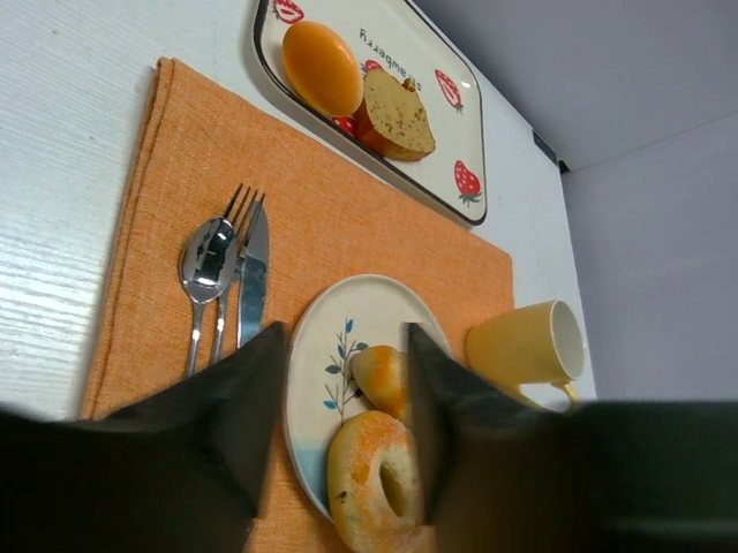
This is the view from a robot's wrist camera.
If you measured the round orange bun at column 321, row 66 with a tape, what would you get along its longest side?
0.084 m
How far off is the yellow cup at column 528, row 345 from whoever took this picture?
0.434 m
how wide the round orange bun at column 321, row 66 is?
0.056 m
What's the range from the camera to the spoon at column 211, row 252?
0.276 m
